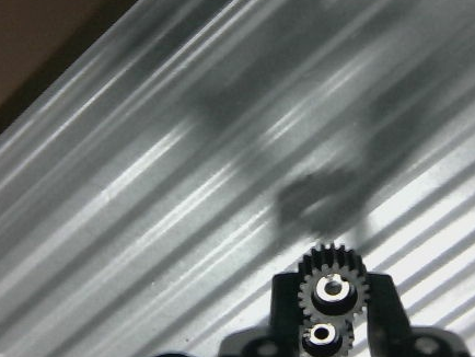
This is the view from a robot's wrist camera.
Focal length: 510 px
Q1. the bearing gear near (334, 288) how wide
Roughly is fine.
A1. 0.02 m

